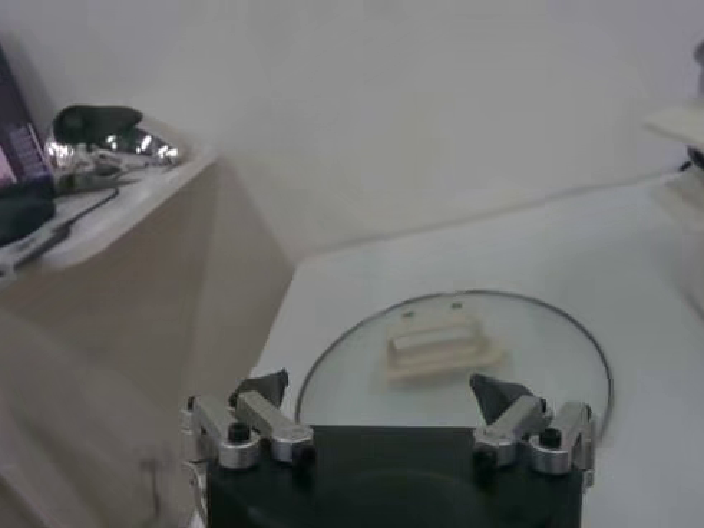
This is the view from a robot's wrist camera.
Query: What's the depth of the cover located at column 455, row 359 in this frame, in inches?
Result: 16.1 in.
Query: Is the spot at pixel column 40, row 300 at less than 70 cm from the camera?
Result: No.
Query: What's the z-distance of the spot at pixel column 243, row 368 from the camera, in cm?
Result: 92.5 cm.
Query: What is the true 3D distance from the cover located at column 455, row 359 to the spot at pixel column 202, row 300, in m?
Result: 0.576 m.
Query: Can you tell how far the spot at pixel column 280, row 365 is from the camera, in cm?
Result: 53.8 cm.
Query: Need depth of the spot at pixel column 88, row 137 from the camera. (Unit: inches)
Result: 25.3 in.
